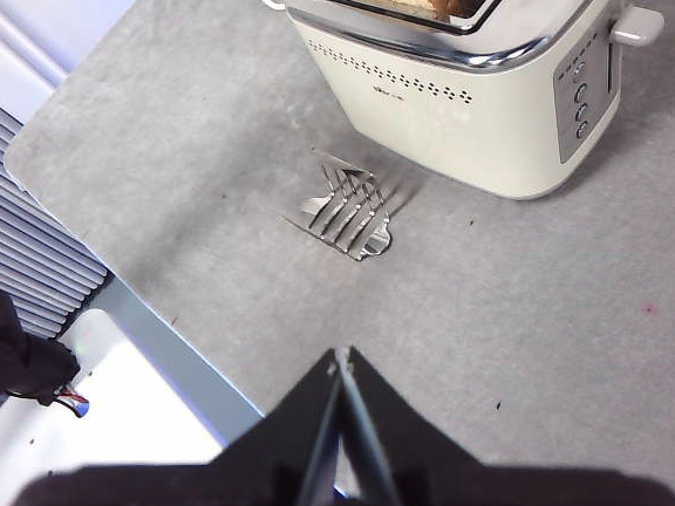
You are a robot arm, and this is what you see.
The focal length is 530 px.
Prompt: For this image, determine the depth of the toaster at (x=474, y=74). Report lengths in cm. Tell me briefly.
Response: It's roughly 33.9 centimeters from the lens.

Prompt: Depth to the spot at pixel (x=587, y=97), please. Report lengths in cm. Tell me briefly.
Response: 39.1 centimeters from the camera.

Prompt: Guess how far the spot at pixel (x=667, y=143) is from the lens. Report lengths in cm. Tell me briefly.
Response: It's 44.5 centimeters away.

Prompt: How much further from the camera does the spot at pixel (x=298, y=205) appear to be than the spot at pixel (x=565, y=442) (cm)? Tell me briefly.
Response: About 20.0 centimeters.

Prompt: how far apart the spot at pixel (x=298, y=205) and the toaster at (x=474, y=74)
Report lengths in cm. Tell me briefly.
Response: About 27.7 centimeters, straight-line.

Prompt: What's the distance between the spot at pixel (x=565, y=442) and the spot at pixel (x=204, y=102) (cm)? Tell me briefly.
Response: About 59.5 centimeters apart.

Prompt: is the spot at pixel (x=116, y=33) behind the spot at pixel (x=244, y=296) depth-wise
Write 1 for yes and 0 for no.
Response: 1

Prompt: Is the spot at pixel (x=204, y=102) less than 100 centimeters from the camera? Write 1 for yes and 0 for no.
Response: 1

